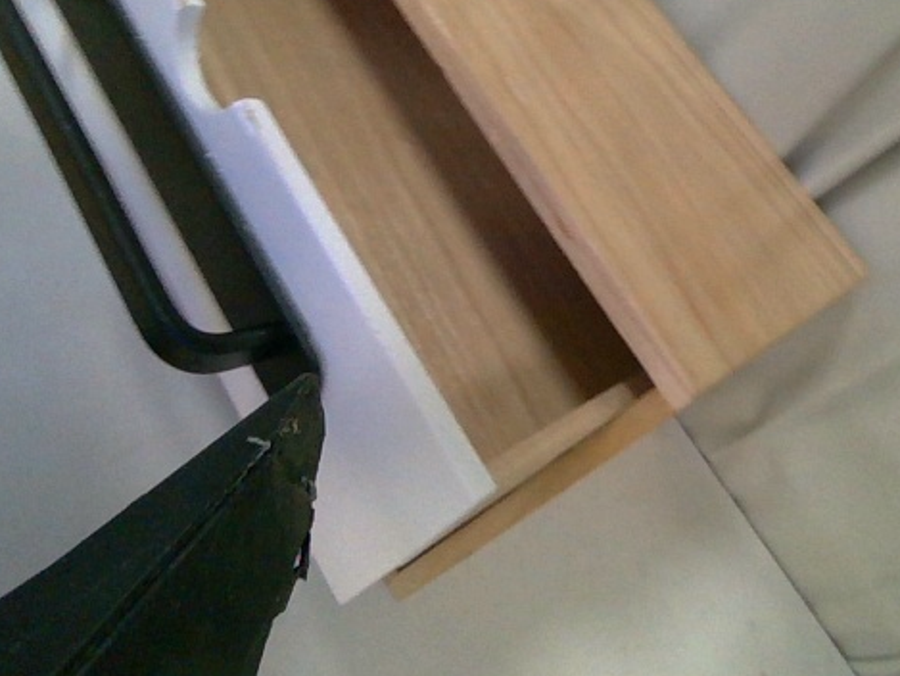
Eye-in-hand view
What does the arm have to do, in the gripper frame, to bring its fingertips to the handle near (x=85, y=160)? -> 151 millimeters left, 26 millimeters down, 129 millimeters forward
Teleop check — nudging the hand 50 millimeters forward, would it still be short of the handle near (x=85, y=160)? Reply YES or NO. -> YES
